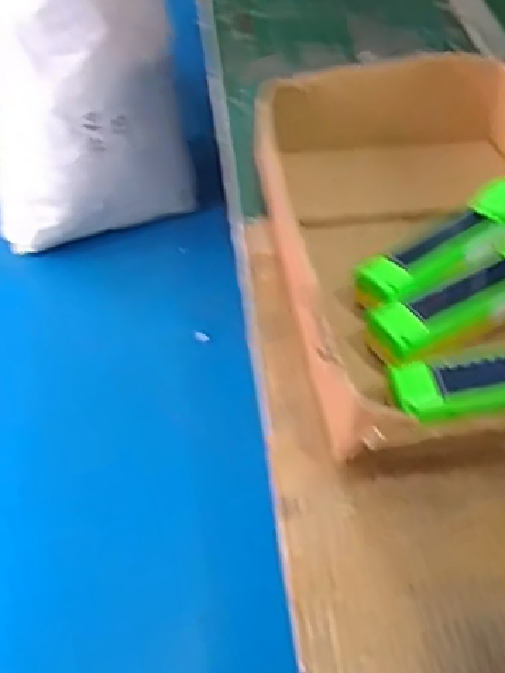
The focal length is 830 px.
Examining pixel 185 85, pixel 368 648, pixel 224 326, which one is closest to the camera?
pixel 368 648

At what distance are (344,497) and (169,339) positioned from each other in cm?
109.5

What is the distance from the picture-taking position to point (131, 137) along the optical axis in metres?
1.660

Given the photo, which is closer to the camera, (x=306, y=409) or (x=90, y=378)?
(x=306, y=409)

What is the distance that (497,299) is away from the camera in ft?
1.828

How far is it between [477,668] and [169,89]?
1444 millimetres

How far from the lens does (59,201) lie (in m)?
1.619

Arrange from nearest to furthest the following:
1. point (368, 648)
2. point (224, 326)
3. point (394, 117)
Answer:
point (368, 648), point (394, 117), point (224, 326)

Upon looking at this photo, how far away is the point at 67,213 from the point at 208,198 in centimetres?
31.7

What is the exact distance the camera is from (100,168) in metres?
1.602

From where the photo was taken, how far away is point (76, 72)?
154.2cm

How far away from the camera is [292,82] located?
27.39 inches

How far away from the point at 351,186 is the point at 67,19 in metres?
1.013

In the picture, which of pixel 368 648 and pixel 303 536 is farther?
pixel 303 536

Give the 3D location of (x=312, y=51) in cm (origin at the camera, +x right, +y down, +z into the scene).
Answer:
(6.5, -30.8, 87.5)

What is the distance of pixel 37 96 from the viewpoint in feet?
5.088

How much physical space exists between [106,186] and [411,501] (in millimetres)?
1252

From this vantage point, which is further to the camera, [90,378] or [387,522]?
[90,378]

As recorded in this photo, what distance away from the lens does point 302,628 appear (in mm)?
449

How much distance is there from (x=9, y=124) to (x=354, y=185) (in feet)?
3.362

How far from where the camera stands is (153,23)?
5.362 ft

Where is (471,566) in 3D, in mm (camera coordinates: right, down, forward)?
(125, 130, 473)

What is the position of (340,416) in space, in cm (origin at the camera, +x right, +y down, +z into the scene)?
(5.4, 4.9, 50.9)
